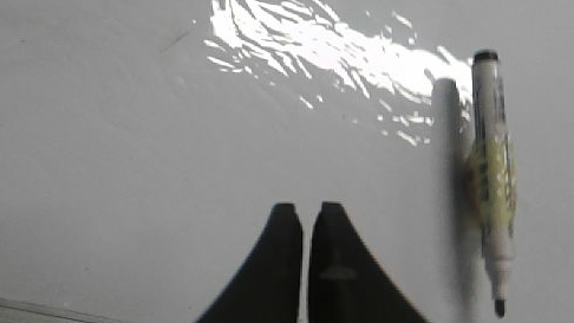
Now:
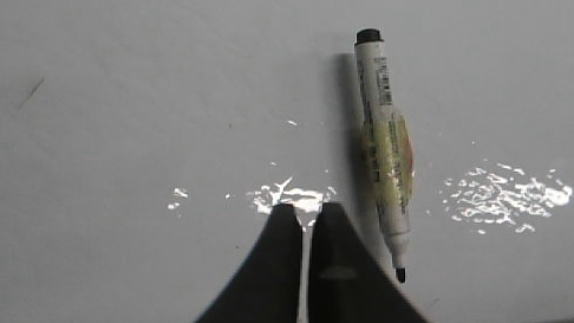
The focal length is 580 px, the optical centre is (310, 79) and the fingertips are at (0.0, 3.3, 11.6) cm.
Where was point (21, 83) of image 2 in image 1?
[169, 30]
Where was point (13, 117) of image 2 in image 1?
[155, 58]
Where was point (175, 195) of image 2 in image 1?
[286, 173]
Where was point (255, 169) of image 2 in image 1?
[364, 170]
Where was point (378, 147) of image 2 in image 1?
[490, 163]
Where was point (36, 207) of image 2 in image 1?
[158, 145]
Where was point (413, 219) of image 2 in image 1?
[519, 251]
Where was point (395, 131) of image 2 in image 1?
[507, 151]
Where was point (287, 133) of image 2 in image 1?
[396, 142]
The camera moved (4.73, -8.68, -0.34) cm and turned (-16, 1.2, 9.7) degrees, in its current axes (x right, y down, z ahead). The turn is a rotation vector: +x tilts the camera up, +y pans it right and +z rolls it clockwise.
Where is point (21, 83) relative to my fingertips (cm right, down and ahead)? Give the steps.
Match in image 1: (169, 30)
Lens distortion: small
With the camera's turn undone = (169, 30) rotated by (16, -1.2, -9.7) degrees = (126, -113)
Disparity in y = -113 - 83 = -196 px
Pixels from centre = -113 - 79 = -192 px
Depth = (focal length * move down - pixels from centre * move ahead) / disparity = (580 * (-8.68) - (-192) * (-0.34)) / (-196) = (-5034.4 - 65.28) / (-196) = -5099.68 / (-196) = 26.0 cm
Right of the camera ≈ -12.8 cm
Down from the camera ≈ 0.2 cm
From the fingertips = (right, down, depth) - fingertips = (-12.8, 0.2, 26.0) - (0.0, 3.3, 11.6) = (-12.8, -3.1, 14.4) cm
Between the fingers? no
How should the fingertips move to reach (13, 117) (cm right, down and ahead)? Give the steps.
Match in image 1: (155, 58)
Lens distortion: small
With the camera's turn undone = (155, 58) rotated by (16, -1.2, -9.7) degrees = (119, -80)
Disparity in y = -80 - 117 = -197 px
Pixels from centre = -80 - 79 = -159 px
Depth = (focal length * move down - pixels from centre * move ahead) / disparity = (580 * (-8.68) - (-159) * (-0.34)) / (-197) = (-5034.4 - 54.06) / (-197) = -5088.46 / (-197) = 25.8 cm
Right of the camera ≈ -13.0 cm
Down from the camera ≈ 1.7 cm
From the fingertips = (right, down, depth) - fingertips = (-13.0, 1.7, 25.8) - (0.0, 3.3, 11.6) = (-13.0, -1.6, 14.2) cm
Between the fingers? no
